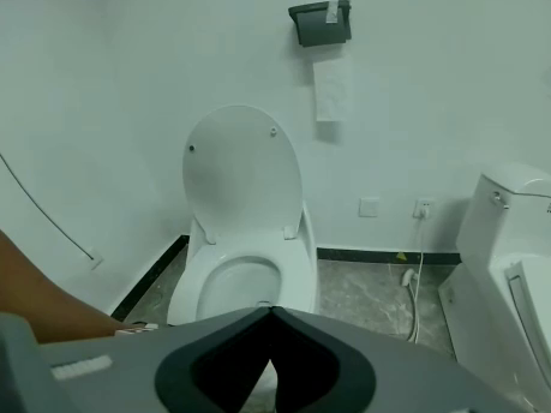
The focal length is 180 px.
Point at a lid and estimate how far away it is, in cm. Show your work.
Pixel: (243, 185)
Edge pixels: (239, 105), (245, 231)
Size in pixels = √((245 - 239)² + (231 - 105)²) = 126 px
Real size ≈ 38.1 cm
Distance = focal length · real size / size in pixels = 180 · 38.1 / 126 = 54.4 cm
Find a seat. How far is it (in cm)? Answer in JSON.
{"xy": [288, 256], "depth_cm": 50.8}
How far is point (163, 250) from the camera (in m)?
1.158
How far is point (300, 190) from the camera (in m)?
0.506
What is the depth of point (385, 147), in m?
0.579
